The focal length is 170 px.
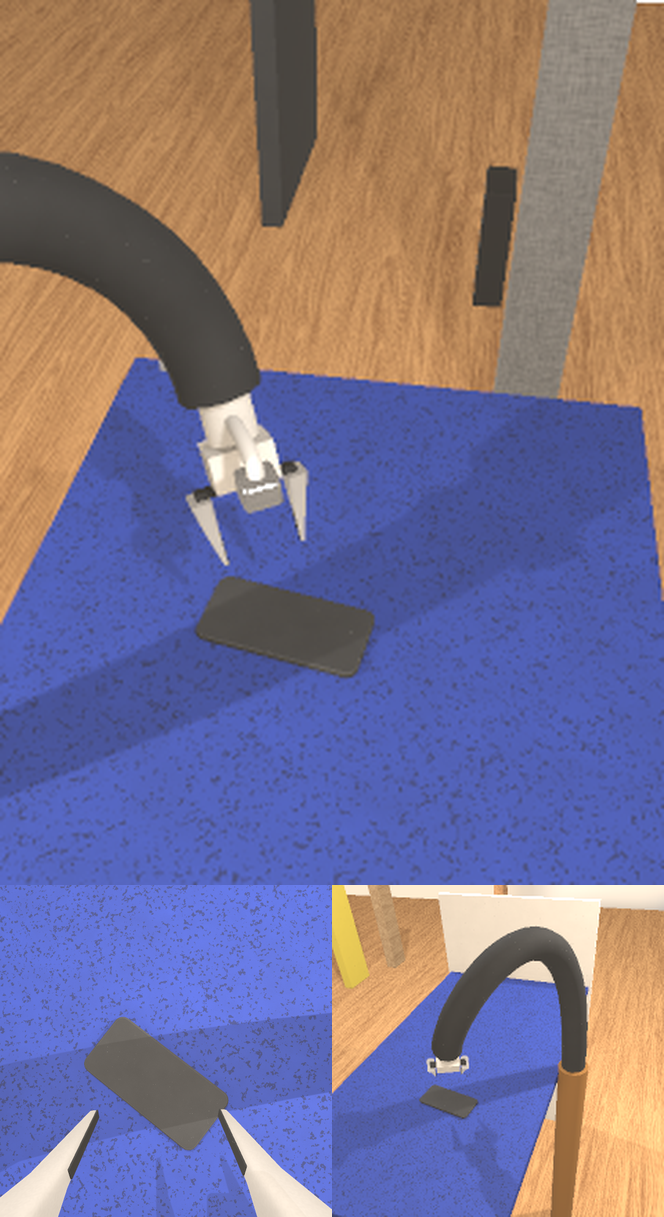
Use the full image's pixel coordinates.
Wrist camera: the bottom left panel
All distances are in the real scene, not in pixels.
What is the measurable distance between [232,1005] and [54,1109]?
9.59 inches

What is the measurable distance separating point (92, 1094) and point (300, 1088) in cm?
23.8

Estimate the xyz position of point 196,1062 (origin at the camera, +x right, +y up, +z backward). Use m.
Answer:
(0.036, -0.013, -0.199)

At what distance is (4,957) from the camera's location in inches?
8.59

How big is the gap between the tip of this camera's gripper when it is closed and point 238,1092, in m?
0.134

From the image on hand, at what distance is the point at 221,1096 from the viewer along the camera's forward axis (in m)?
0.187

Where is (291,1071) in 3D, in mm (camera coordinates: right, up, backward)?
(142, -22, -194)

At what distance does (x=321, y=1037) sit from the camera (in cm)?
19.5

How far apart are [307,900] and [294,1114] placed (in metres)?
0.253

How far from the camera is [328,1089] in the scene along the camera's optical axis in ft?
0.626

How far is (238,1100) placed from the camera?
0.194m

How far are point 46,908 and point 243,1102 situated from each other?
1.121 feet

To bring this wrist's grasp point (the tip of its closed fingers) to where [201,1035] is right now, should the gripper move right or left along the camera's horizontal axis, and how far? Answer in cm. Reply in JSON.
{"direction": "right", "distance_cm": 4.5}

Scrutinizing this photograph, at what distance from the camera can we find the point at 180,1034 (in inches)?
7.95

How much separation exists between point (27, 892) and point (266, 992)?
329mm

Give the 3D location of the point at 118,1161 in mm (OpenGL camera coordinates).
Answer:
(-54, -126, -196)

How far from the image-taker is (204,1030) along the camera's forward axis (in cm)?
20.1

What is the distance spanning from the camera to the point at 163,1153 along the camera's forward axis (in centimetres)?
19.4

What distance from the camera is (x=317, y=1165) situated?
18.6 centimetres

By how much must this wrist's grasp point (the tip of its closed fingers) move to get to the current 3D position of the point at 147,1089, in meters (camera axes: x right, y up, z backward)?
(-0.017, -0.010, -0.098)

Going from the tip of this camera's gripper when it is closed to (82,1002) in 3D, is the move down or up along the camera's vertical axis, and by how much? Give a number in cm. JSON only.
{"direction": "up", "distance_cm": 9.4}

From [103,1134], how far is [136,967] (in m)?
0.203
